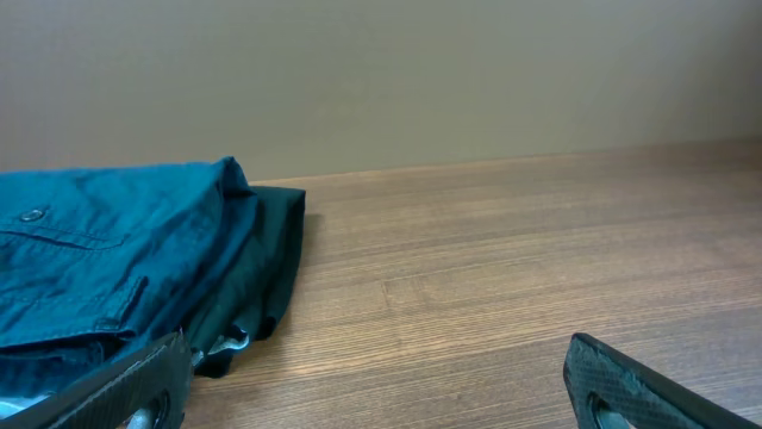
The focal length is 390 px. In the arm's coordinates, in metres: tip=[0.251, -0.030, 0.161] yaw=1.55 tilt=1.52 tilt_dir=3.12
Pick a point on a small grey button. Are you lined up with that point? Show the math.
Small grey button: pixel (32, 215)
Where the gripper would land if lowered vertically: below the picture
Offset right in the picture ≈ -0.266 m
Offset up in the picture ≈ 0.188 m
Picture right, in the arm's axes = (cos(yaw), sin(yaw)) = (cos(1.55), sin(1.55)) = (0.021, 1.000)
Picture up, in the arm's axes = (-sin(yaw), cos(yaw)) = (-1.000, 0.021)
Move = offset right × picture right + offset up × picture up = -0.266 × (0.021, 1.000) + 0.188 × (-1.000, 0.021) = (-0.194, -0.262) m
Goal = tip + move = (0.251, -0.030) + (-0.194, -0.262) = (0.057, -0.292) m
Length of the move = √((-0.194)² + (-0.262)²) = 0.326 m
Lined up (within 0.02 m)? 0.326 ≥ 0.02, so no
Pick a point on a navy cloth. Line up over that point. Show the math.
Navy cloth: pixel (123, 237)
Where the gripper would land if lowered vertically: below the picture
Offset right in the picture ≈ -0.195 m
Offset up in the picture ≈ 0.177 m
Picture right, in the arm's axes = (cos(yaw), sin(yaw)) = (cos(1.55), sin(1.55)) = (0.021, 1.000)
Picture up, in the arm's axes = (-sin(yaw), cos(yaw)) = (-1.000, 0.021)
Move = offset right × picture right + offset up × picture up = -0.195 × (0.021, 1.000) + 0.177 × (-1.000, 0.021) = (-0.181, -0.191) m
Goal = tip + move = (0.251, -0.030) + (-0.181, -0.191) = (0.070, -0.221) m
Length of the move = √((-0.181)² + (-0.191)²) = 0.263 m
Lined up to begin with (within 0.02 m)? 0.263 ≥ 0.02, so no
